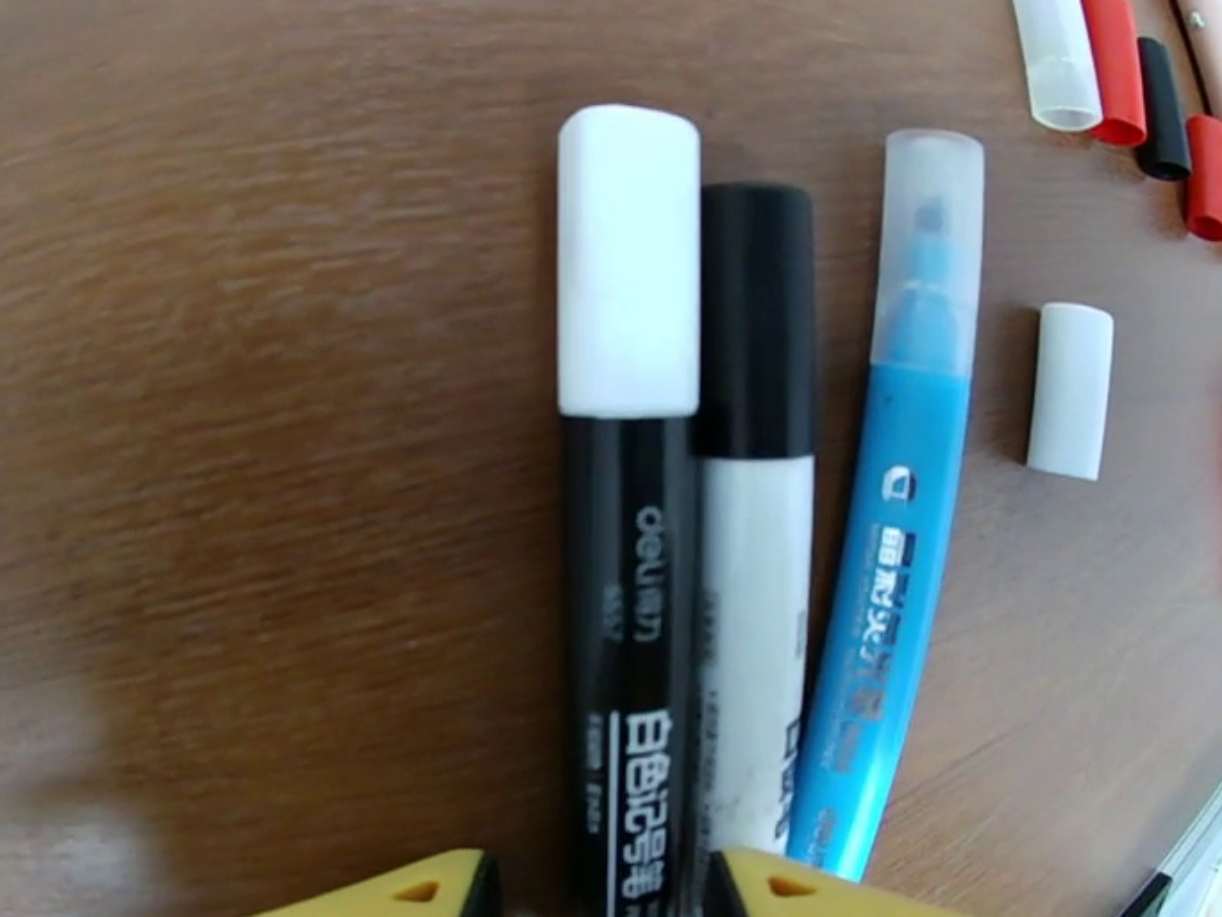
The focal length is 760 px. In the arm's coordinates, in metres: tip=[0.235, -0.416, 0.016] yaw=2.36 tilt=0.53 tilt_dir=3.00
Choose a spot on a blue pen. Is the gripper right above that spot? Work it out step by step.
Blue pen: pixel (890, 576)
Going straight down, the gripper lands at: (628, 870)
Offset right in the picture ≈ 0.038 m
Offset up in the picture ≈ 0.036 m
Picture right, in the arm's axes = (cos(yaw), sin(yaw)) = (cos(2.36), sin(2.36)) = (-0.710, 0.704)
Picture up, in the arm's axes = (-sin(yaw), cos(yaw)) = (-0.704, -0.710)
Move = offset right × picture right + offset up × picture up = 0.038 × (-0.710, 0.704) + 0.036 × (-0.704, -0.710) = (-0.052, 0.001) m
Goal = tip + move = (0.235, -0.416) + (-0.052, 0.001) = (0.183, -0.415) m
Distance to move = √((-0.052)² + 0.001²) = 0.052 m
Lined up (within 0.02 m)? 0.052 ≥ 0.02, so no
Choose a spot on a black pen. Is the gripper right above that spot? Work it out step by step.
Black pen: pixel (629, 649)
Going straight down, the gripper lands at: (628, 870)
Offset right in the picture ≈ -0.004 m
Offset up in the picture ≈ 0.034 m
Picture right, in the arm's axes = (cos(yaw), sin(yaw)) = (cos(2.36), sin(2.36)) = (-0.710, 0.704)
Picture up, in the arm's axes = (-sin(yaw), cos(yaw)) = (-0.704, -0.710)
Move = offset right × picture right + offset up × picture up = -0.004 × (-0.710, 0.704) + 0.034 × (-0.704, -0.710) = (-0.021, -0.027) m
Goal = tip + move = (0.235, -0.416) + (-0.021, -0.027) = (0.214, -0.443) m
Distance to move = √((-0.021)² + (-0.027)²) = 0.034 m
Lined up (within 0.02 m)? 0.034 ≥ 0.02, so no
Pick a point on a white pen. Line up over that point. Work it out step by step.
White pen: pixel (756, 562)
Going straight down, the gripper lands at: (628, 870)
Offset right in the picture ≈ 0.012 m
Offset up in the picture ≈ 0.042 m
Picture right, in the arm's axes = (cos(yaw), sin(yaw)) = (cos(2.36), sin(2.36)) = (-0.710, 0.704)
Picture up, in the arm's axes = (-sin(yaw), cos(yaw)) = (-0.704, -0.710)
Move = offset right × picture right + offset up × picture up = 0.012 × (-0.710, 0.704) + 0.042 × (-0.704, -0.710) = (-0.038, -0.021) m
Goal = tip + move = (0.235, -0.416) + (-0.038, -0.021) = (0.197, -0.437) m
Distance to move = √((-0.038)² + (-0.021)²) = 0.043 m
Lined up already (within 0.02 m)? 0.043 ≥ 0.02, so no
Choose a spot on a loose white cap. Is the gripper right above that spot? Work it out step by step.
Loose white cap: pixel (1071, 392)
Going straight down, the gripper lands at: (628, 870)
Offset right in the picture ≈ 0.086 m
Offset up in the picture ≈ 0.063 m
Picture right, in the arm's axes = (cos(yaw), sin(yaw)) = (cos(2.36), sin(2.36)) = (-0.710, 0.704)
Picture up, in the arm's axes = (-sin(yaw), cos(yaw)) = (-0.704, -0.710)
Move = offset right × picture right + offset up × picture up = 0.086 × (-0.710, 0.704) + 0.063 × (-0.704, -0.710) = (-0.105, 0.016) m
Goal = tip + move = (0.235, -0.416) + (-0.105, 0.016) = (0.130, -0.400) m
Distance to move = √((-0.105)² + 0.016²) = 0.106 m
Lined up (within 0.02 m)? 0.106 ≥ 0.02, so no
